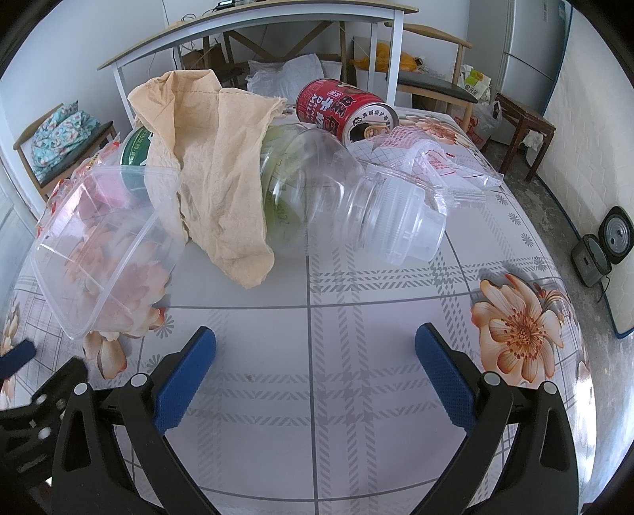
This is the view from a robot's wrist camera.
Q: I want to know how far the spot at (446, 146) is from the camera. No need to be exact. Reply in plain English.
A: From the lens, the spot at (446, 146) is about 9 inches away.
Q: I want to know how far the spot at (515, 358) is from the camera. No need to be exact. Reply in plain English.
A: From the lens, the spot at (515, 358) is about 4 inches away.
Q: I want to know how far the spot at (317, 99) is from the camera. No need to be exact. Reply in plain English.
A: From the lens, the spot at (317, 99) is about 7 inches away.
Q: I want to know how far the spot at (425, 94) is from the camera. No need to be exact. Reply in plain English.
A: From the lens, the spot at (425, 94) is about 28 inches away.
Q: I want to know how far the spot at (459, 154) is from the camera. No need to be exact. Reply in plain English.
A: From the lens, the spot at (459, 154) is about 9 inches away.
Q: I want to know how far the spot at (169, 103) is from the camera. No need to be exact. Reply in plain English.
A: From the lens, the spot at (169, 103) is about 3 inches away.
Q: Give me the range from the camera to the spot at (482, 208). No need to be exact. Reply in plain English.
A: The camera's distance to the spot at (482, 208) comes out to 7 inches.
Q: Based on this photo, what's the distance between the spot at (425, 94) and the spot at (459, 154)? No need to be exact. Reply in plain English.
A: As the crow flies, the spot at (425, 94) to the spot at (459, 154) is 30 inches.
